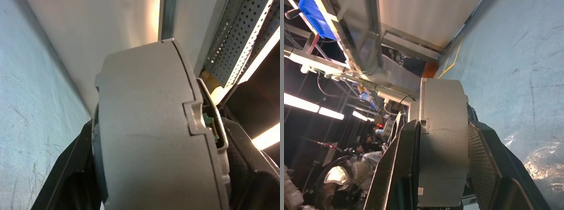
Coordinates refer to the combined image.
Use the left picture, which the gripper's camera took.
the point at (148,163) camera depth = 6.0 cm
the point at (40,36) or the lid at (212,144) farther away = the point at (40,36)
the point at (78,149) camera depth = 6.9 cm
the point at (41,19) observed depth = 57.0 cm
the point at (69,159) depth from viewpoint = 6.6 cm
the lid at (212,144) to the point at (40,36) dist = 61.0 cm
distance from camera to the point at (189,185) = 5.9 cm
distance from camera to the point at (200,100) = 6.3 cm
